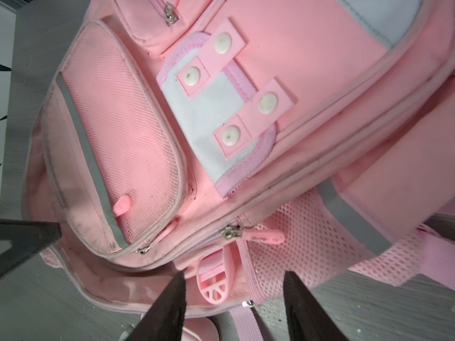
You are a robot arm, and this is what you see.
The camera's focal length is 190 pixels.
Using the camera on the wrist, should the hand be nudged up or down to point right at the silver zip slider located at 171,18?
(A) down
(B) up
B
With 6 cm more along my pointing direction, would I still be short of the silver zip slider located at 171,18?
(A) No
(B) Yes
B
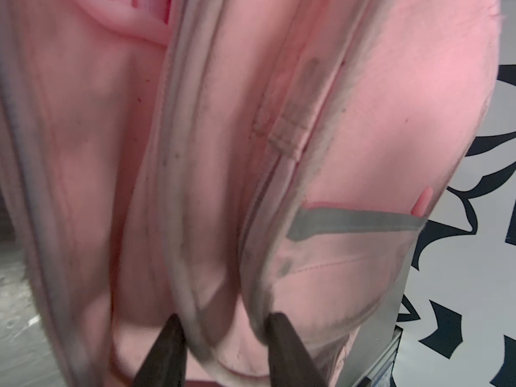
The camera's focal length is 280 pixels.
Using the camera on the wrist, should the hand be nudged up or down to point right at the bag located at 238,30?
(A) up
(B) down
A
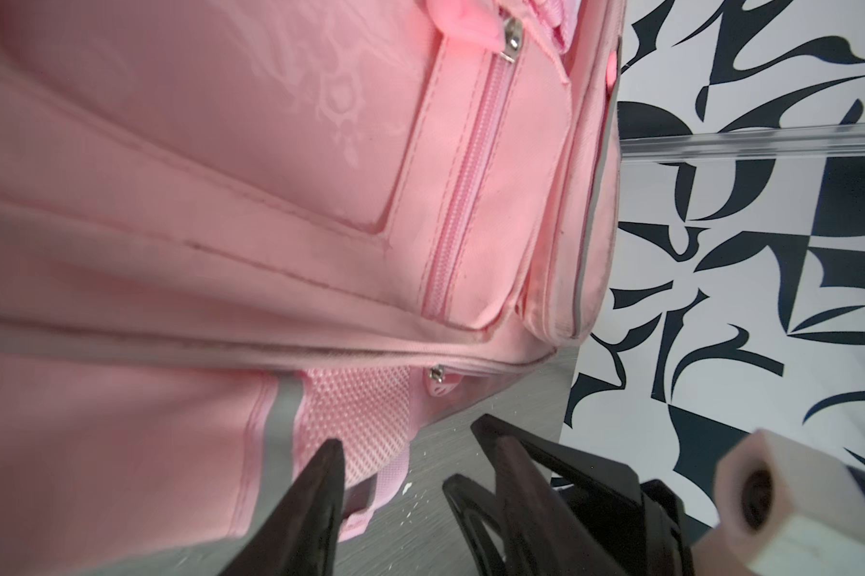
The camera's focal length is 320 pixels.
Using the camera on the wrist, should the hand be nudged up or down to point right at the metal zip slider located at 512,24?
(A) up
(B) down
A
